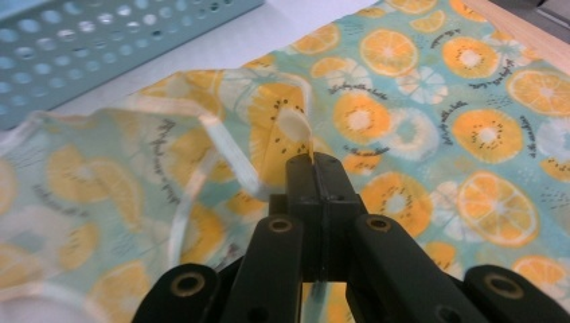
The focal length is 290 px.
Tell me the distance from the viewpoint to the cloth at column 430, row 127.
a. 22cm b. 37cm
a
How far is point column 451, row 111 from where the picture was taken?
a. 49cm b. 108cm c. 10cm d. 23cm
d
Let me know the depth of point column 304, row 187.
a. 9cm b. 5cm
a
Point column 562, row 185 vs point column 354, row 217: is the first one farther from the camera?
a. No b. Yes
b
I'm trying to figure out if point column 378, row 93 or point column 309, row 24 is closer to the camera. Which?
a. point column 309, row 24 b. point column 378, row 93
b
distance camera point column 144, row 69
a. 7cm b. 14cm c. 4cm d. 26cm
d
